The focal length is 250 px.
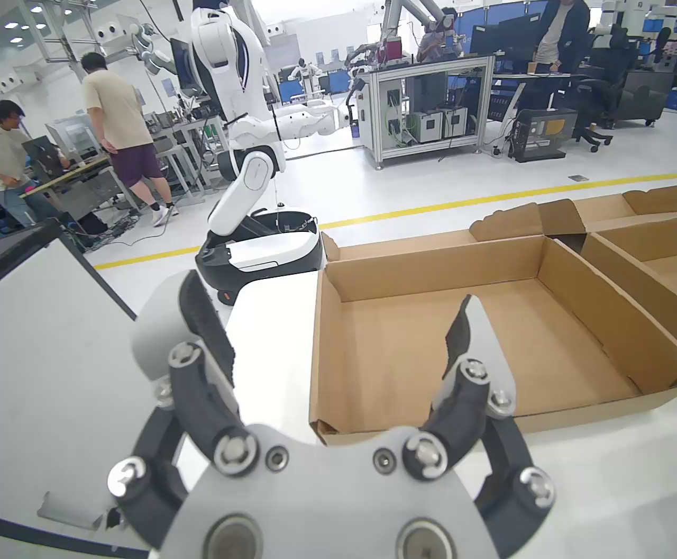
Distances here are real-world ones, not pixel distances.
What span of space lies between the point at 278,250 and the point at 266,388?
3.477 feet

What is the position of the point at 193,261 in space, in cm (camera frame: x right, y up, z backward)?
(-113.8, 18.3, -207.6)

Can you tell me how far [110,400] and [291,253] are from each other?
3.184ft

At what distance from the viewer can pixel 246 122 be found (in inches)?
36.84

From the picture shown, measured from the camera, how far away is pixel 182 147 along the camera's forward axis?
9.549 ft

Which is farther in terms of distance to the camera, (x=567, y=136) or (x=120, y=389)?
(x=567, y=136)

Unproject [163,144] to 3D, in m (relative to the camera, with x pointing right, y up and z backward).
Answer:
(-1.979, 1.651, -2.890)

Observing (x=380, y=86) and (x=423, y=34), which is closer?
(x=380, y=86)

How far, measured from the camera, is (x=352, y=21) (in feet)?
13.05

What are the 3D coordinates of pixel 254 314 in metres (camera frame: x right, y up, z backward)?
(-0.125, -0.052, -0.414)

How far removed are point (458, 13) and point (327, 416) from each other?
4360 millimetres

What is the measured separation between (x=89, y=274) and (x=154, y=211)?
114.26 inches

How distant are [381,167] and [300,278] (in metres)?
2.84

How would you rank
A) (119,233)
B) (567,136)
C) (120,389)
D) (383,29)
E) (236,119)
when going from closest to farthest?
(120,389) → (236,119) → (567,136) → (383,29) → (119,233)

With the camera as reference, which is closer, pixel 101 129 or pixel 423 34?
pixel 101 129

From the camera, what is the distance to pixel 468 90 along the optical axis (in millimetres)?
2712

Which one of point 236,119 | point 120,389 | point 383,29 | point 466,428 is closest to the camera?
point 466,428

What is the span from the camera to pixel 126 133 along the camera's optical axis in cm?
210.7

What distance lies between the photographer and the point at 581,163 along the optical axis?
7.326 ft

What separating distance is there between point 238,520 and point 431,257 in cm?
35.7

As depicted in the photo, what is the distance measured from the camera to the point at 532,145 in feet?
7.72

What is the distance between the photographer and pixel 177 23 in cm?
368.4

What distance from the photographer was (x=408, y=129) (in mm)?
2869
